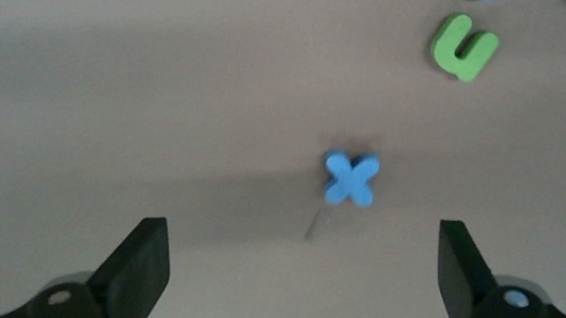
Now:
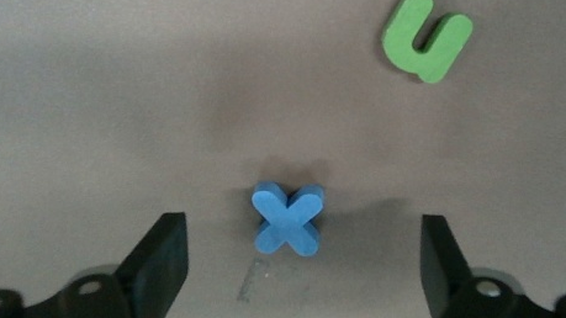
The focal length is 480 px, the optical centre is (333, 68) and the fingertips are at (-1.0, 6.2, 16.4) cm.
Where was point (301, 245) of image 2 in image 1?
[360, 198]
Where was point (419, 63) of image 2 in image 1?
[458, 66]
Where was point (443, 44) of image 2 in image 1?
[476, 53]
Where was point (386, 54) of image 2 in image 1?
[435, 59]
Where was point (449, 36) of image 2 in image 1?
[481, 47]
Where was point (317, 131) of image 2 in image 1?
[377, 112]
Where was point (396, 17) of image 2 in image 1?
[444, 33]
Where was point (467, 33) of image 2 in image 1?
[494, 46]
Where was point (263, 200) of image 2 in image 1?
[333, 163]
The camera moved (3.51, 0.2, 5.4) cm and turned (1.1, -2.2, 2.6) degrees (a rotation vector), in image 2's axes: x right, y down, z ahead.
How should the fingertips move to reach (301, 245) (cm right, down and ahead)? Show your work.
In image 1: (360, 198)
Lens distortion: small
With the camera's turn undone = (360, 198) rotated by (-1.1, 2.2, -2.6) degrees = (385, 207)
Parallax in x = 385 - 301 = 84 px
Pixels from centre = 385 - 333 = 52 px
Depth = (focal length × move right - pixels from centre × move ahead) / parallax = (480 × 3.51 - 52 × 5.4) / 84 = (1684.8 - 280.8) / 84 = 1404 / 84 = 16.7 cm
Right of the camera = (x - centre x) × depth / focal length = (301 - 333) × 16.7 / 480 = -1.1 cm
Down from the camera = (y - centre y) × depth / focal length = (245 - 68) × 16.7 / 480 = 6.2 cm
From the fingertips = (right, down, depth) - fingertips = (-1.1, 6.2, 16.7) - (-1.0, 6.2, 16.4) = (-0.1, 0.0, 0.3) cm
Between the fingers? yes
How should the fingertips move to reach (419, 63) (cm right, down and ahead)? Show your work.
In image 1: (458, 66)
Lens distortion: small
With the camera's turn undone = (458, 66) rotated by (-1.1, 2.2, -2.6) degrees = (478, 69)
Parallax in x = 478 - 419 = 59 px
Pixels from centre = 478 - 333 = 145 px
Depth = (focal length × move right - pixels from centre × move ahead) / parallax = (480 × 3.51 - 145 × 5.4) / 59 = (1684.8 - 783) / 59 = 901.8 / 59 = 15.3 cm
Right of the camera = (x - centre x) × depth / focal length = (419 - 333) × 15.3 / 480 = 2.7 cm
Down from the camera = (y - centre y) × depth / focal length = (63 - 68) × 15.3 / 480 = -0.2 cm
From the fingertips = (right, down, depth) - fingertips = (2.7, -0.2, 15.3) - (-1.0, 6.2, 16.4) = (3.7, -6.4, -1.1) cm
Between the fingers? no
